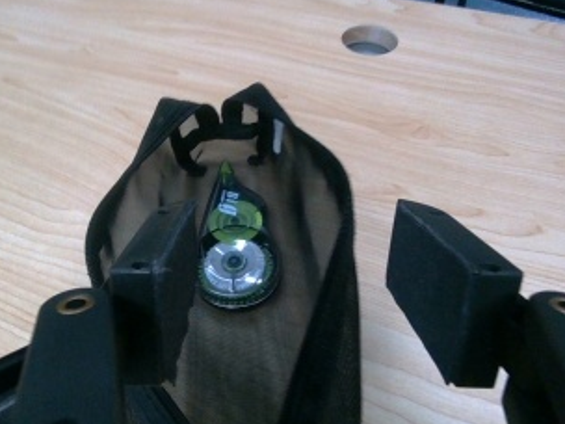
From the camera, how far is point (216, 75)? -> 0.337 m.
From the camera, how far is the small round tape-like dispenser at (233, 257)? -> 0.217 m.
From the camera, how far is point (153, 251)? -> 0.076 m.
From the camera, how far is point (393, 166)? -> 0.279 m.
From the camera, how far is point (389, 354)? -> 0.204 m.
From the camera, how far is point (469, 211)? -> 0.258 m.
